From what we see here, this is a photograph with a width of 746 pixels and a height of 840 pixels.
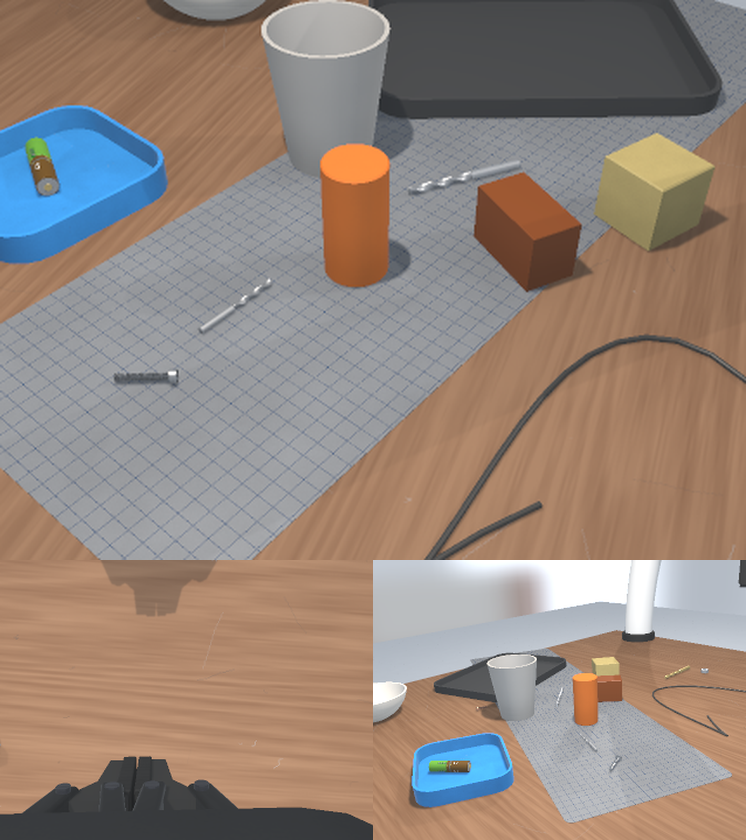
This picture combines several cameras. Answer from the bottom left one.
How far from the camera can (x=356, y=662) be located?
248 millimetres

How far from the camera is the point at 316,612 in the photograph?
0.238 m

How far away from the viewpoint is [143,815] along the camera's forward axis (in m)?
0.062

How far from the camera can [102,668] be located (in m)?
0.232

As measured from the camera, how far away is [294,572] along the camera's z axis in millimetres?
231

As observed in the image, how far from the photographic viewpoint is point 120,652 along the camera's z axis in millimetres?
231

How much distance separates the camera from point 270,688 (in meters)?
0.246

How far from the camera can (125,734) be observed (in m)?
0.243
